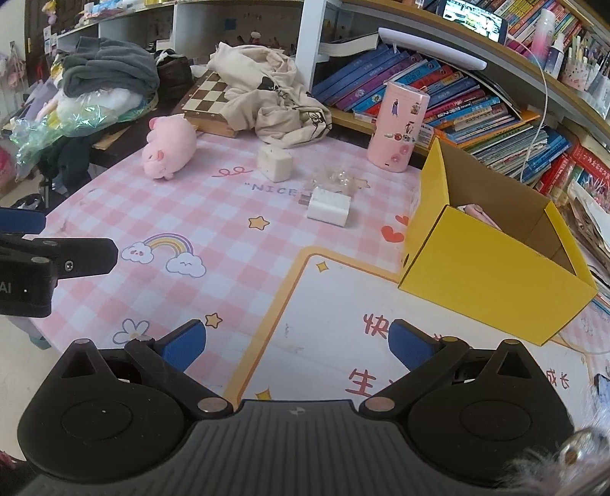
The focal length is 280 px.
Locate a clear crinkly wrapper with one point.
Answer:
(336, 177)

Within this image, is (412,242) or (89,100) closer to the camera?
(412,242)

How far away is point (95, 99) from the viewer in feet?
1.216

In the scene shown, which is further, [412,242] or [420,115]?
[420,115]

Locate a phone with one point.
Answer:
[602,385]

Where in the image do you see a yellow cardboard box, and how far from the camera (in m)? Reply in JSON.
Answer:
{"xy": [492, 267], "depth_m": 0.233}

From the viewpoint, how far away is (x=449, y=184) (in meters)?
0.398

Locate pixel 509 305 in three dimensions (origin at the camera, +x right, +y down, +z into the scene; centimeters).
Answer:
(24.0, 5.8, 25.0)

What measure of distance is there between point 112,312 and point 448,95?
2.306 feet

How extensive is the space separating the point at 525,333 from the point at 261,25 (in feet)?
3.307

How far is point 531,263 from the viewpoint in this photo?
208 mm

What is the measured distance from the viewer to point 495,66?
1.508 feet

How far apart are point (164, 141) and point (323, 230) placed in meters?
0.259

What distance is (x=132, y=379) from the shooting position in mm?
73

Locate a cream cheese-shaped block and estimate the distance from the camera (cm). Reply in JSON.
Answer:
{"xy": [275, 164], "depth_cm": 39.4}

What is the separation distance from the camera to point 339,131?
24.27 inches

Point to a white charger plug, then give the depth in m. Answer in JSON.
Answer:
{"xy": [328, 206], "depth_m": 0.349}

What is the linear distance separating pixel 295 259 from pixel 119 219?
0.235 metres

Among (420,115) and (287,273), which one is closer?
(287,273)

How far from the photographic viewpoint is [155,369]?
2.63 inches

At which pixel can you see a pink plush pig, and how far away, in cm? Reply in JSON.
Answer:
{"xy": [168, 147], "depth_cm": 35.7}

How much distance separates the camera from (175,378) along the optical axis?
0.210 feet

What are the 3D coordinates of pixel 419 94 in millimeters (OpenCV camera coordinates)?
(211, -272, 397)
